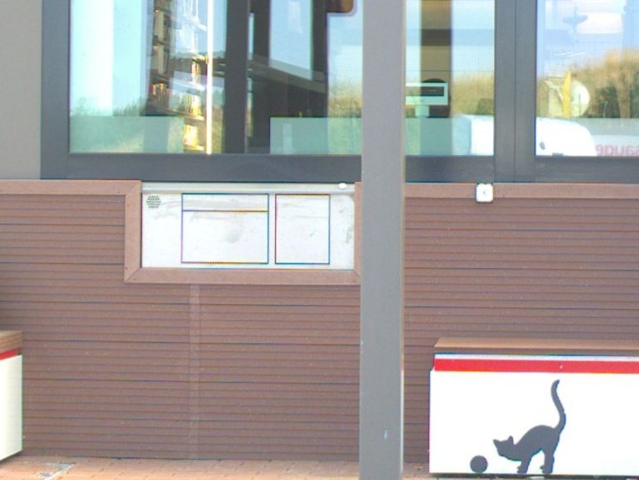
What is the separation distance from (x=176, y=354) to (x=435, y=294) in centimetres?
105

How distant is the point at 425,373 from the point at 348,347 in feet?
4.88

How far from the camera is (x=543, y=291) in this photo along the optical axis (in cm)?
1123

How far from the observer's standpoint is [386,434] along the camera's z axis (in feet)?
31.8

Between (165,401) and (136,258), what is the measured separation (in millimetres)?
572

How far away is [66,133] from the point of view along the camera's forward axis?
1146 cm

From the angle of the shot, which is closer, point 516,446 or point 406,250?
point 406,250

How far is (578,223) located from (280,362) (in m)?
1.29

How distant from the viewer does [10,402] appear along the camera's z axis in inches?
432

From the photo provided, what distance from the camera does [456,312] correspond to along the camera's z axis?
11.2 meters

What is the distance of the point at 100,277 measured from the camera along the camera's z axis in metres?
11.4

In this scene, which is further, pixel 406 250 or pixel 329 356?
pixel 329 356

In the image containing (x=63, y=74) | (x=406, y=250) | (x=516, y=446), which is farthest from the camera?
(x=63, y=74)

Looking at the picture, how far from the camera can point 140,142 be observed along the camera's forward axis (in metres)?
11.5

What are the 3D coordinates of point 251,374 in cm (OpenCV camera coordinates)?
(-27, 52, 1132)

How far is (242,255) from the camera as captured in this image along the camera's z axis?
11.4 meters

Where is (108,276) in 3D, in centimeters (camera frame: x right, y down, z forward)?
(-84, 14, 1140)

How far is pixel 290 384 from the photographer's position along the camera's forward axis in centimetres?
1131

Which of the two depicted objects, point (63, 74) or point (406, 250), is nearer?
point (406, 250)

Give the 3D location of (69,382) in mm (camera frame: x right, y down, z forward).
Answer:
(-986, 558, 11388)

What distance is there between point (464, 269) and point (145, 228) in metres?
1.27

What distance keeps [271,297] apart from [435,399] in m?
0.76

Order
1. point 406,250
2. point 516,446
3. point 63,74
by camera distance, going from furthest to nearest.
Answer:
1. point 63,74
2. point 516,446
3. point 406,250
